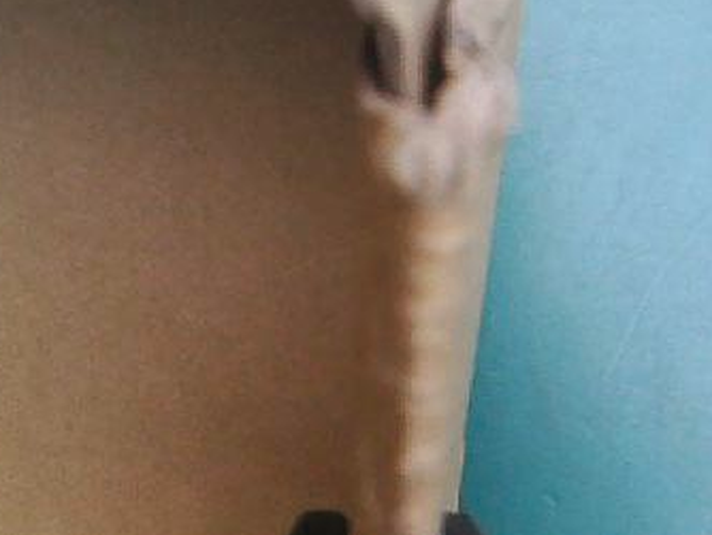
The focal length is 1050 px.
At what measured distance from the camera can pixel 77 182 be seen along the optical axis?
176mm

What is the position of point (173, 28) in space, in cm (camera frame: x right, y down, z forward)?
(-2.9, -3.7, 16.8)

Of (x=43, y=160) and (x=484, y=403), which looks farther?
(x=484, y=403)

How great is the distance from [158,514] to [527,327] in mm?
83

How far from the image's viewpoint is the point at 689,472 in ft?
0.692

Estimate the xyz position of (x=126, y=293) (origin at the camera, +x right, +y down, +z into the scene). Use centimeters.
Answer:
(-3.9, 0.4, 18.0)

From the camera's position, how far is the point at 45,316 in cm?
18.3

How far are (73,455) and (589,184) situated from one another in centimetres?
11.5

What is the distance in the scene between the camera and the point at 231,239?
0.174m

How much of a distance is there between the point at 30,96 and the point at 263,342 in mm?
54

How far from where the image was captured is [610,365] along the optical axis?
21.4 cm

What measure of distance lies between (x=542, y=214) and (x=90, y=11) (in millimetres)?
99

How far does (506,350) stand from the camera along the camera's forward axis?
21.8 centimetres

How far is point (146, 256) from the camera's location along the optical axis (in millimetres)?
178

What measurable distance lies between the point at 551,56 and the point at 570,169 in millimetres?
24

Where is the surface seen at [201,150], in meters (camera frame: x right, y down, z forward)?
(-0.025, -0.019, 0.171)

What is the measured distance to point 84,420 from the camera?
187 millimetres

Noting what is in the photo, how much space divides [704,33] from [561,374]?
0.075 meters

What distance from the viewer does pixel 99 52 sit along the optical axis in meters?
0.170
